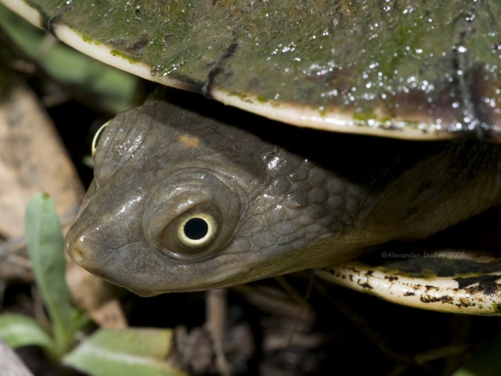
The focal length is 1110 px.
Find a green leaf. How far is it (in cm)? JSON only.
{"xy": [51, 267], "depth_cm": 18.3}
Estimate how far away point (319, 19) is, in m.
0.148
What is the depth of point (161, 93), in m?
0.170
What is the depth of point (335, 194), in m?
0.159
